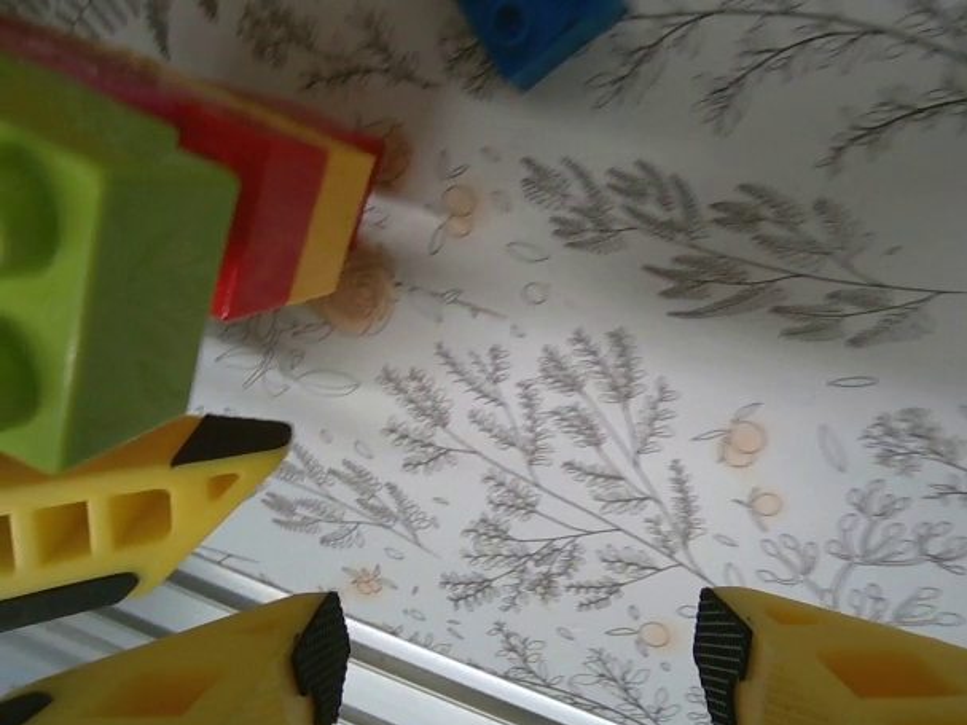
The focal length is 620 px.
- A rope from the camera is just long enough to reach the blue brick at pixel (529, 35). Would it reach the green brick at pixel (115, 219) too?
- yes
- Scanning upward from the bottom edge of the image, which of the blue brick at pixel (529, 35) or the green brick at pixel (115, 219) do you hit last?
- the blue brick
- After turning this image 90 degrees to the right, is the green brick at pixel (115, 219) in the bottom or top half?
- top
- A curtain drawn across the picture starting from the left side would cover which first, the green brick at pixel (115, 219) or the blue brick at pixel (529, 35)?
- the green brick
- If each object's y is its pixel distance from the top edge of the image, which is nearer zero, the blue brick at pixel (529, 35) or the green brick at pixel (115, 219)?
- the blue brick
